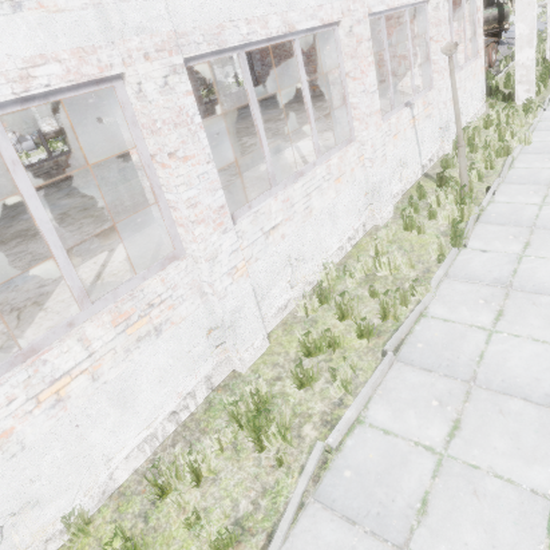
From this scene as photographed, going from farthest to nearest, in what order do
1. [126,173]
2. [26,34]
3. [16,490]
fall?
[126,173], [16,490], [26,34]

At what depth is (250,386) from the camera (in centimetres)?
564

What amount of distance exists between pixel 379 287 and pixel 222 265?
2894 mm

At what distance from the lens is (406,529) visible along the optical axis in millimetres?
4066

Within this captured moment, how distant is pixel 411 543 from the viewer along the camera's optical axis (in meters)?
3.93

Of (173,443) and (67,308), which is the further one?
(67,308)

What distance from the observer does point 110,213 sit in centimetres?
997

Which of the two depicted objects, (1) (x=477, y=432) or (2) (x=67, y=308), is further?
(2) (x=67, y=308)

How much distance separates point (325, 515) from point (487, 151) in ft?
32.5

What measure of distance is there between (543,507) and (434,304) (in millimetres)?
3013

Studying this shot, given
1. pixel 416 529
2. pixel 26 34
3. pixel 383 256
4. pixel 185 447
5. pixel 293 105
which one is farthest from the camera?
pixel 293 105

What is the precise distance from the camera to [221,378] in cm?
624

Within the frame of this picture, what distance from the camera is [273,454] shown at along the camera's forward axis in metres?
5.07

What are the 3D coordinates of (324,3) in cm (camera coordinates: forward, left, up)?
(651, -82, 451)

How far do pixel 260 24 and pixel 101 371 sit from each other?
4.77 meters

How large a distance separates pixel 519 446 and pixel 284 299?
12.3 feet

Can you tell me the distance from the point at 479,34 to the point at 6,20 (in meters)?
14.6

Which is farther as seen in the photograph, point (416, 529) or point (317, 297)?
point (317, 297)

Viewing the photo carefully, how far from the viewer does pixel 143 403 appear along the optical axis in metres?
5.32

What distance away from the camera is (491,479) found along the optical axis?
4164 mm

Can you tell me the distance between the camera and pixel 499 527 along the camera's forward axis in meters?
3.84

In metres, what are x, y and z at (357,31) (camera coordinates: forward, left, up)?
(7.04, -1.48, 4.36)

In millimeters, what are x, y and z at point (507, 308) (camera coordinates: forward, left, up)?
(5955, -3324, -453)
